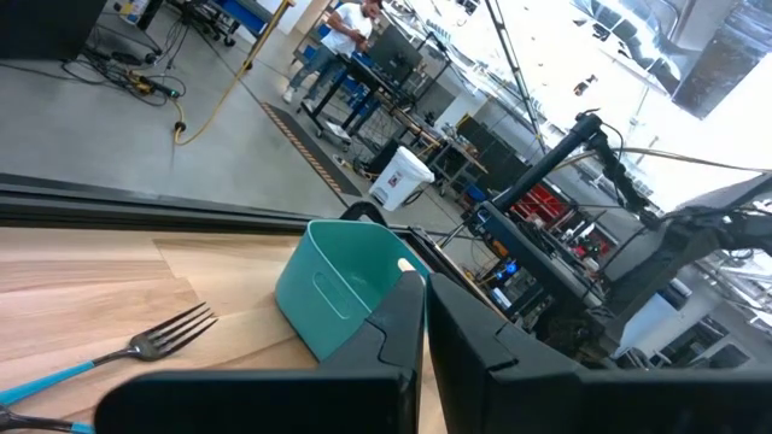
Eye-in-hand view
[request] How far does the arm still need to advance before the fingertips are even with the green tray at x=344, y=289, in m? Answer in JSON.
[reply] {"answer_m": 0.189}
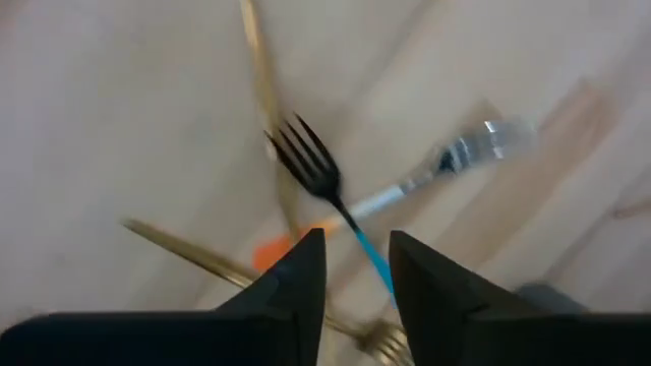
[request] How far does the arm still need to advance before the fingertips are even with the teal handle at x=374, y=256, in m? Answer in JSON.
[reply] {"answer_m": 0.080}
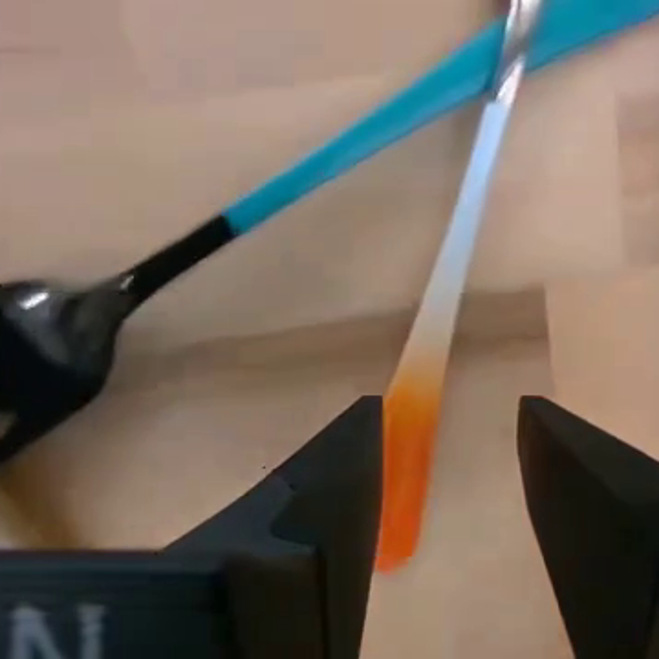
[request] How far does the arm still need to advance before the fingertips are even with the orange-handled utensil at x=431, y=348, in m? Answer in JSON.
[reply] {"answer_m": 0.021}
